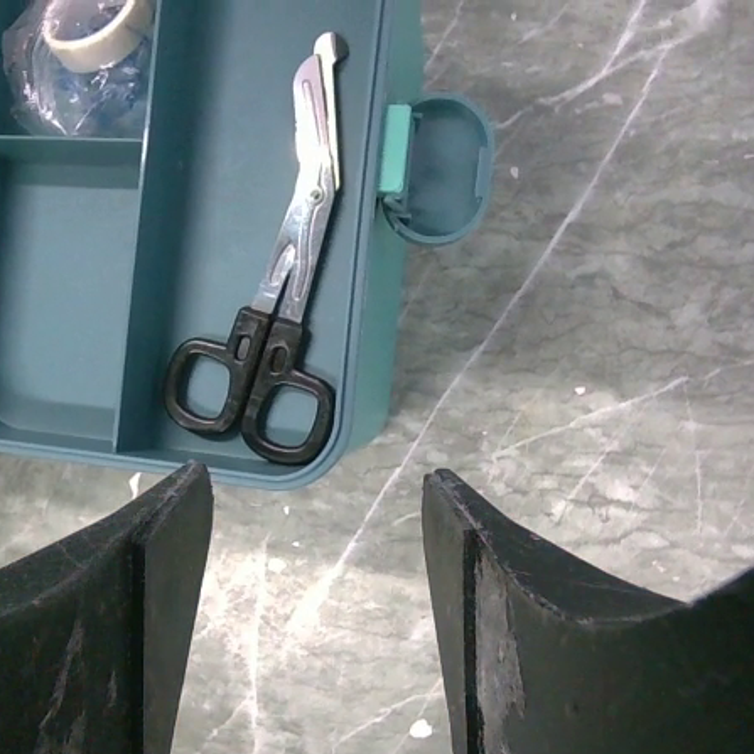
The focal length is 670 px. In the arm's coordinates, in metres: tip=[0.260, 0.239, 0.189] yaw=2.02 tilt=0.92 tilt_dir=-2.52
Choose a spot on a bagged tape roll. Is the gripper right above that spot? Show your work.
Bagged tape roll: at (85, 43)
Spot straight below the gripper: (418, 441)
Gap right in the picture: about -0.098 m
Gap up in the picture: about 0.139 m
Picture right, in the arm's axes = (cos(yaw), sin(yaw)) = (cos(2.02), sin(2.02)) = (-0.434, 0.901)
Picture up, in the arm's axes = (-sin(yaw), cos(yaw)) = (-0.901, -0.434)
Move = gap right * picture right + gap up * picture up = -0.098 * (-0.434, 0.901) + 0.139 * (-0.901, -0.434) = (-0.083, -0.149) m
New position = tip + move = (0.260, 0.239) + (-0.083, -0.149) = (0.177, 0.090) m
Distance to move = sqrt((-0.083)^2 + (-0.149)^2) = 0.171 m
Lined up (within 0.02 m)? 0.171 >= 0.02, so no
